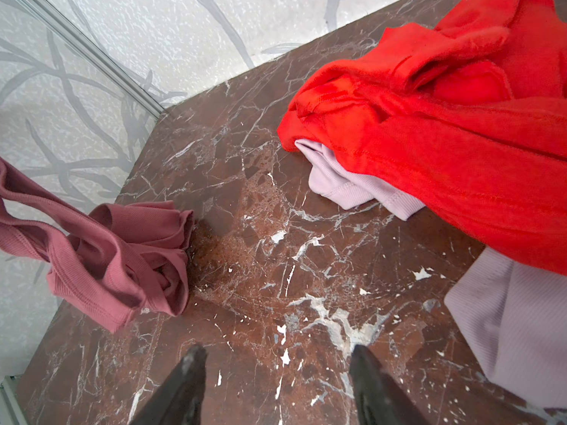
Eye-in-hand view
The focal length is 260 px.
In this image, the depth of the cloth at x=125, y=264 is roughly 26 cm.
The distance from the camera to the surface at x=485, y=119 comes out to 15 cm.
Measured in 3D, the distance from the cloth at x=125, y=264 to the surface at x=321, y=381 is 22 cm.
The z-distance from the camera to the surface at x=253, y=360 is 26 cm.
The surface at x=475, y=385 and the surface at x=137, y=265 sit about 30 cm from each other.
Measured from the camera, the farther of the surface at x=137, y=265 and the surface at x=321, y=381 is the surface at x=137, y=265.
